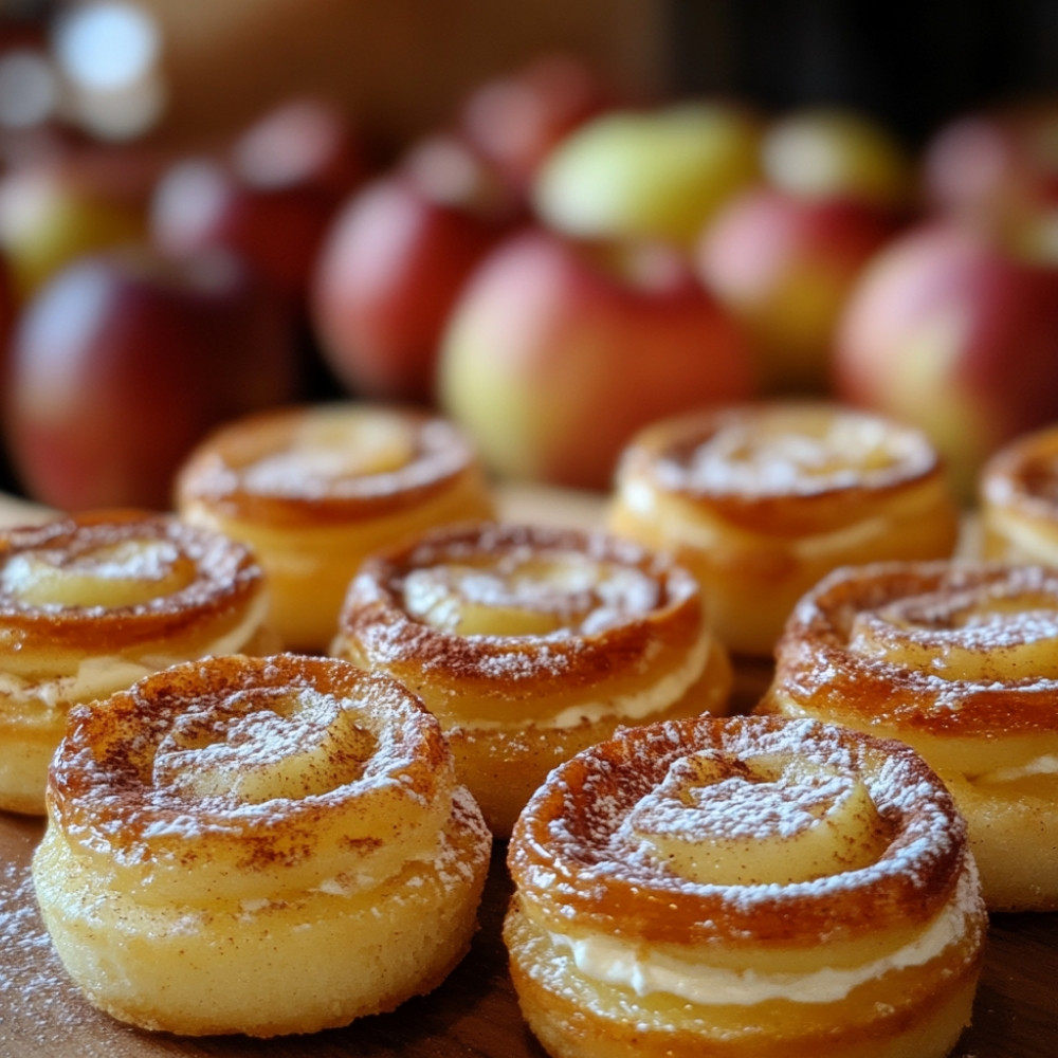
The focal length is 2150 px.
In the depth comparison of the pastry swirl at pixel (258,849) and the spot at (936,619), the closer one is the pastry swirl at pixel (258,849).
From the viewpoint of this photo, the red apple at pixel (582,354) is 53.5 centimetres away.
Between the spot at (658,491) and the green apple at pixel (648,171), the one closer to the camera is the spot at (658,491).
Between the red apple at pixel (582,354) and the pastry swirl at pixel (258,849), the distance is 25.3 centimetres.
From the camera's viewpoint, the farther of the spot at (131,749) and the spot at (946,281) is the spot at (946,281).
